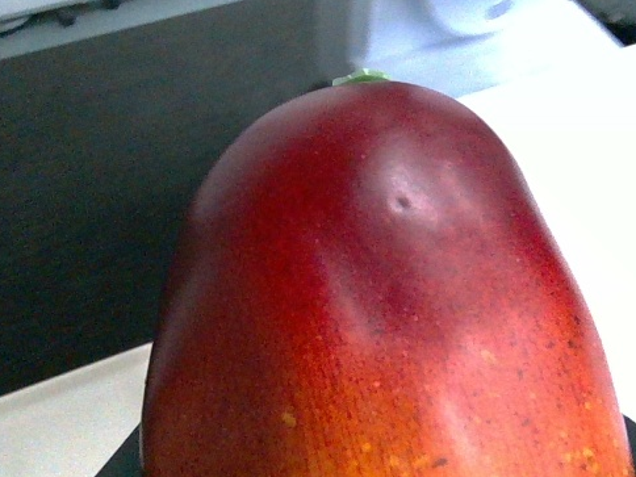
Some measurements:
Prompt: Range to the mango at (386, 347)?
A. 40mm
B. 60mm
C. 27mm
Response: B.

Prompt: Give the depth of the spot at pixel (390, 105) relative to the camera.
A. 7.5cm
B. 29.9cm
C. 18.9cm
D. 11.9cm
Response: A.

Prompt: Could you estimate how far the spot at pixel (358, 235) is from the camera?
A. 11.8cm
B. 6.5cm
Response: B.

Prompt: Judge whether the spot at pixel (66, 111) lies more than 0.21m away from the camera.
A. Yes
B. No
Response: A.

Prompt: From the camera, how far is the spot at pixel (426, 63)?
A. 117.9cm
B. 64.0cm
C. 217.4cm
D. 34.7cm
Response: D.

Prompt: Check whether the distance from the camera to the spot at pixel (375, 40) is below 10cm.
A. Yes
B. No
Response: B.

